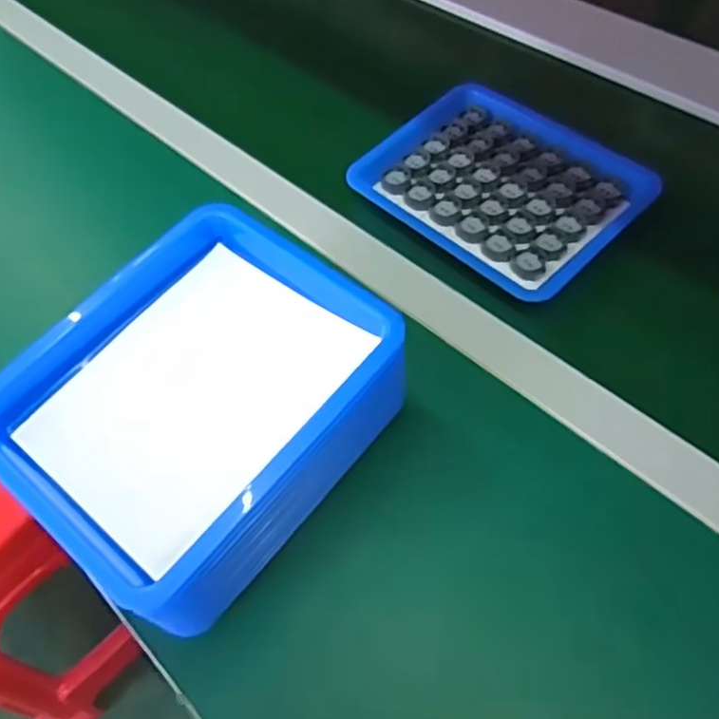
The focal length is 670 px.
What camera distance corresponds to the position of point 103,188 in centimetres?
125.5

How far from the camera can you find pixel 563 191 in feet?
1.879

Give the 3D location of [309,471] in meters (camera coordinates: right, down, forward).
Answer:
(-0.029, 0.064, 0.382)

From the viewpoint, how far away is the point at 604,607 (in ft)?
1.350

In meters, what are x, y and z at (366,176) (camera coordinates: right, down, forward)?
(0.005, -0.165, 0.600)

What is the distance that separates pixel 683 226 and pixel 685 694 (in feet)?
2.586

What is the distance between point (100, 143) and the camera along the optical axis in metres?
1.218

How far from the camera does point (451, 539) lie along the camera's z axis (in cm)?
45.5

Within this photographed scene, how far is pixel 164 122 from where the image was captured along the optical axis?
66.2cm

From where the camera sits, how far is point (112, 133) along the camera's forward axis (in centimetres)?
122.1

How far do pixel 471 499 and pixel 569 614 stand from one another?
0.300 feet

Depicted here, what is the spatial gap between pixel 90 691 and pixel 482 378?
0.878 m

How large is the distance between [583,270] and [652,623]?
0.256 metres

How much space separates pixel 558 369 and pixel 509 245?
0.119 meters

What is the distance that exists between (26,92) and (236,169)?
0.792 metres

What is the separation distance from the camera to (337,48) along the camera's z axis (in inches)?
53.49

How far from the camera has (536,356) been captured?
49.8cm

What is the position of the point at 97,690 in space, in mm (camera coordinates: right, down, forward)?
(-404, 507, 1016)
